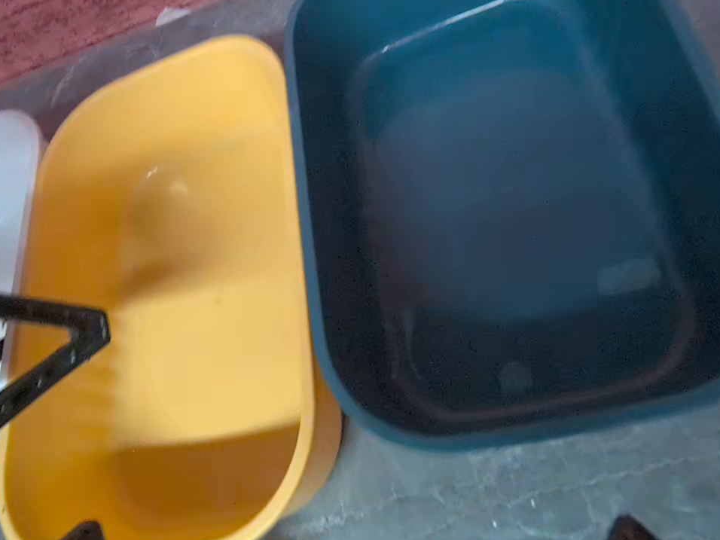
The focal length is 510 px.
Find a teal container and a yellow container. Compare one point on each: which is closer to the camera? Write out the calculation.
Teal container: pixel (549, 234), depth ≈ 24.5 cm
Yellow container: pixel (183, 441), depth ≈ 27.8 cm
Compare the depths: 24.5 < 27.8
Answer: teal container
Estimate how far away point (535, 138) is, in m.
0.26
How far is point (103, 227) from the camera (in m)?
0.33
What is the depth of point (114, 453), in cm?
28.5
